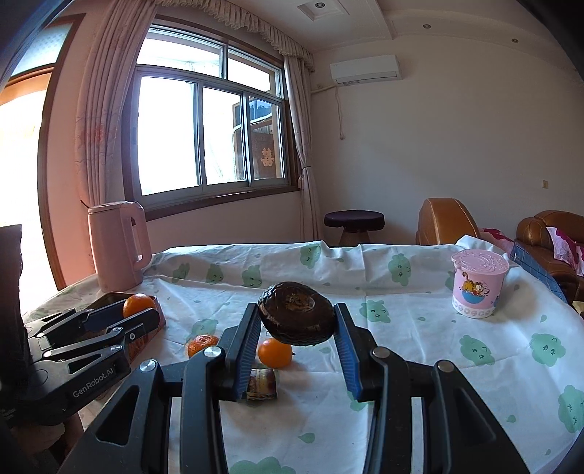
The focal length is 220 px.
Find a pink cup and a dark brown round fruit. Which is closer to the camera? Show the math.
Pink cup: pixel (479, 270), depth ≈ 24.1 cm
Dark brown round fruit: pixel (296, 315), depth ≈ 10.7 cm
Compare the depths: 10.7 < 24.1
Closer to the camera: dark brown round fruit
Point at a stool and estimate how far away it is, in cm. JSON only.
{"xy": [356, 222], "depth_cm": 200.0}
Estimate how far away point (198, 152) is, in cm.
143.1
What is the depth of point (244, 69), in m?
1.722
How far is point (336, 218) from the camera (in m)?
2.081
